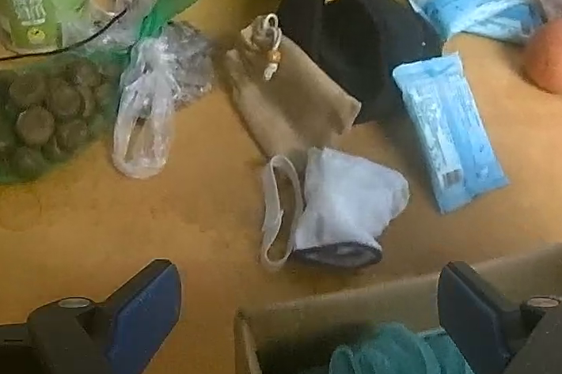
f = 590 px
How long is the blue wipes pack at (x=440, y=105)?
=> 0.120 metres
